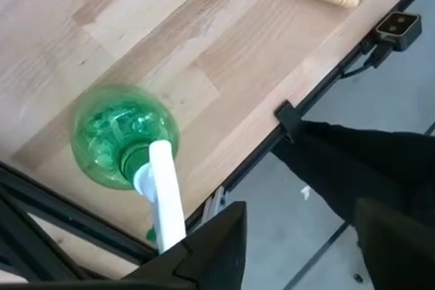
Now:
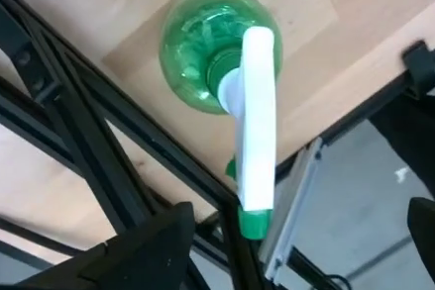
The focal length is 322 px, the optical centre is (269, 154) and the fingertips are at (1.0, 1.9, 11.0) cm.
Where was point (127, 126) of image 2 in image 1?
[43, 211]
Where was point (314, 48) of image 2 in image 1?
[204, 119]
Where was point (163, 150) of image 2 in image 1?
[82, 226]
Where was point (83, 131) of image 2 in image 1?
[11, 230]
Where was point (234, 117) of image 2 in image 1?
[149, 201]
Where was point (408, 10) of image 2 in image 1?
[272, 81]
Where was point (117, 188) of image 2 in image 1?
[54, 274]
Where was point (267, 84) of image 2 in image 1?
[171, 178]
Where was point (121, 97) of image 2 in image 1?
[35, 187]
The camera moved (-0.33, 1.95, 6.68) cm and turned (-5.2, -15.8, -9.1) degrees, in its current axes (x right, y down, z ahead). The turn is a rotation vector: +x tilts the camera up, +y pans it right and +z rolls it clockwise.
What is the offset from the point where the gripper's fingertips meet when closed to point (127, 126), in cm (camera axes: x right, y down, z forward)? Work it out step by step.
Match in image 1: (43, 211)
Lens distortion: small
Corrected for the turn = (43, 211) rotated by (5.2, 15.8, 9.1) degrees = (154, 151)
Disparity in x = 154 - 127 = 27 px
Pixels from centre = 154 - 269 = -115 px
Depth = (focal length * move right - pixels from centre * move ahead) / disparity = (322 * (-0.33) - (-115) * 6.68) / 27 = (-106.26 - (-768.2)) / 27 = 661.94 / 27 = 24.5 cm
Right of the camera = (x - centre x) * depth / focal length = (127 - 269) * 24.5 / 322 = -10.8 cm
Down from the camera = (y - centre y) * depth / focal length = (126 - 154) * 24.5 / 322 = -2.1 cm
Offset = (right, down, depth) - fingertips = (-10.8, -2.1, 24.5) - (1.0, 1.9, 11.0) = (-11.8, -4.0, 13.5) cm
Between the fingers? no
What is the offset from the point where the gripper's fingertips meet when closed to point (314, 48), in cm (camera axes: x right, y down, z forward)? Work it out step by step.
Match in image 1: (204, 119)
Lens distortion: small
Corrected for the turn = (204, 119) rotated by (5.2, 15.8, 9.1) degrees = (302, 87)
Disparity in y = 87 - 48 = 39 px
Pixels from centre = 87 - 154 = -67 px
Depth = (focal length * move down - pixels from centre * move ahead) / disparity = (322 * 1.95 - (-67) * 6.68) / 39 = (627.9 - (-447.56)) / 39 = 1075.46 / 39 = 27.6 cm
Right of the camera = (x - centre x) * depth / focal length = (314 - 269) * 27.6 / 322 = 3.9 cm
Down from the camera = (y - centre y) * depth / focal length = (48 - 154) * 27.6 / 322 = -9.1 cm
Offset = (right, down, depth) - fingertips = (3.9, -9.1, 27.6) - (1.0, 1.9, 11.0) = (2.9, -11.0, 16.6) cm
Between the fingers? no
